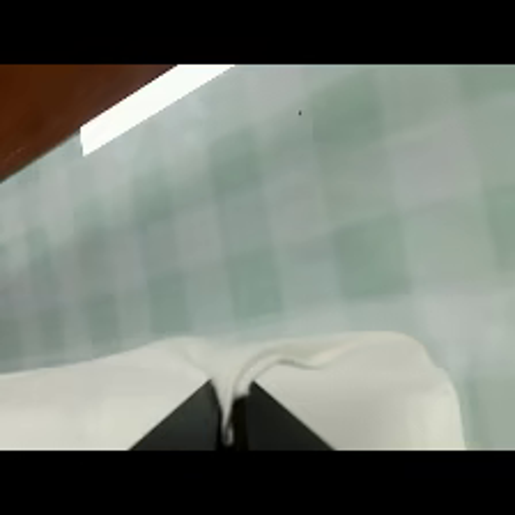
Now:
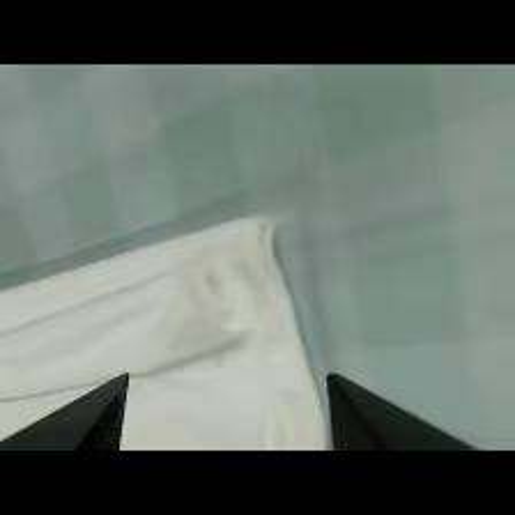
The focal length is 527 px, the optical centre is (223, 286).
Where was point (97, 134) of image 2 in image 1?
[272, 222]
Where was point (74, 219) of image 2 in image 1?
[233, 292]
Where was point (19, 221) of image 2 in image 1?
[177, 288]
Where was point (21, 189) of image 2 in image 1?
[186, 261]
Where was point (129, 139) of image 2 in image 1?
[304, 229]
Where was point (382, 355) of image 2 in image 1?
out of view
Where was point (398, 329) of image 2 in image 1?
out of view
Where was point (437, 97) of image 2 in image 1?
out of view
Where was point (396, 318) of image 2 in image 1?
out of view
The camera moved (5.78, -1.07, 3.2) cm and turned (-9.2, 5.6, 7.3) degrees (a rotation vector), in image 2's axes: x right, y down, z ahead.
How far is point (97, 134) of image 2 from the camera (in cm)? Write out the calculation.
Same point in image 1: (272, 222)
Lens distortion: small
Corrected for the turn = (272, 222) rotated by (9.2, -5.6, -7.3) degrees = (207, 132)
Disparity in x = 207 - 97 = 110 px
Pixels from centre = 207 - 223 = -16 px
Depth = (focal length * move right - pixels from centre * move ahead) / disparity = (527 * 5.78 - (-16) * 3.2) / 110 = (3046.06 - (-51.2)) / 110 = 3097.26 / 110 = 28.2 cm
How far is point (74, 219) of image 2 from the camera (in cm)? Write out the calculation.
Same point in image 1: (233, 292)
Lens distortion: small
Corrected for the turn = (233, 292) rotated by (9.2, -5.6, -7.3) degrees = (176, 209)
Disparity in x = 176 - 74 = 102 px
Pixels from centre = 176 - 223 = -47 px
Depth = (focal length * move right - pixels from centre * move ahead) / disparity = (527 * 5.78 - (-47) * 3.2) / 102 = (3046.06 - (-150.4)) / 102 = 3196.46 / 102 = 31.3 cm
